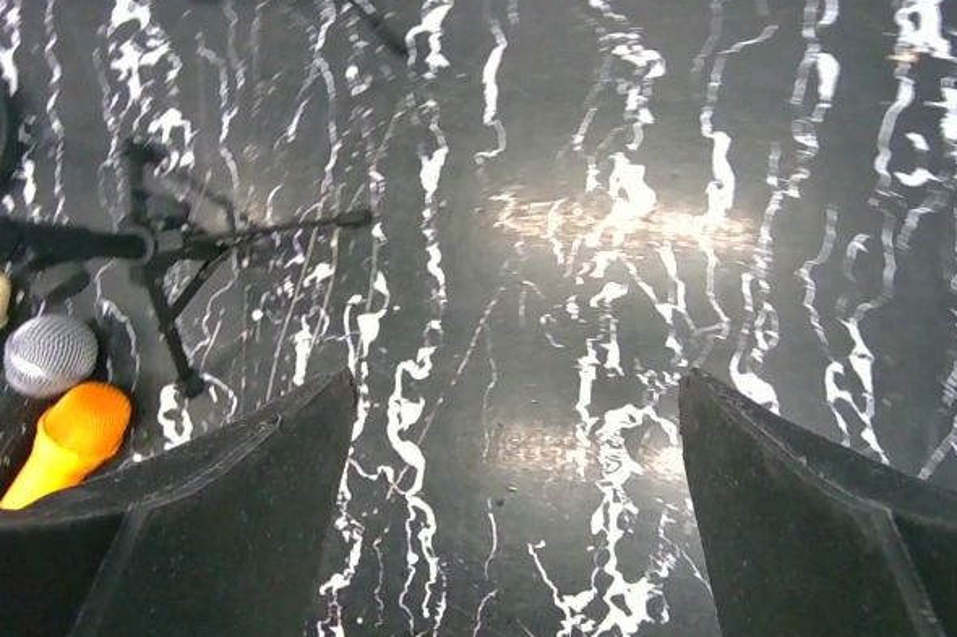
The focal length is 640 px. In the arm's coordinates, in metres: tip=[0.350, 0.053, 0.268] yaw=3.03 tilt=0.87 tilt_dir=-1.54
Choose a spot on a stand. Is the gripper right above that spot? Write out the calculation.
Stand: pixel (159, 237)
Spot straight below the gripper: (581, 329)
Gap right in the picture ≈ -0.225 m
Gap up in the picture ≈ 0.051 m
Picture right, in the arm's axes = (cos(yaw), sin(yaw)) = (cos(3.03), sin(3.03)) = (-0.994, 0.111)
Picture up, in the arm's axes = (-sin(yaw), cos(yaw)) = (-0.111, -0.994)
Move = gap right × picture right + gap up × picture up = -0.225 × (-0.994, 0.111) + 0.051 × (-0.111, -0.994) = (0.218, -0.076) m
New position = tip + move = (0.350, 0.053) + (0.218, -0.076) = (0.568, -0.023) m
Length of the move = √(0.218² + (-0.076)²) = 0.231 m
Lined up (within 0.02 m)? 0.231 ≥ 0.02, so no
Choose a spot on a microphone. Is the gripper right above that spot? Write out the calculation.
Microphone: pixel (52, 350)
Spot straight below the gripper: (581, 329)
Gap right in the picture ≈ -0.340 m
Gap up in the picture ≈ -0.017 m
Picture right, in the arm's axes = (cos(yaw), sin(yaw)) = (cos(3.03), sin(3.03)) = (-0.994, 0.111)
Picture up, in the arm's axes = (-sin(yaw), cos(yaw)) = (-0.111, -0.994)
Move = gap right × picture right + gap up × picture up = -0.340 × (-0.994, 0.111) + (-0.017) × (-0.111, -0.994) = (0.340, -0.021) m
New position = tip + move = (0.350, 0.053) + (0.340, -0.021) = (0.690, 0.032) m
Length of the move = √(0.340² + (-0.021)²) = 0.341 m
Lined up (within 0.02 m)? 0.341 ≥ 0.02, so no
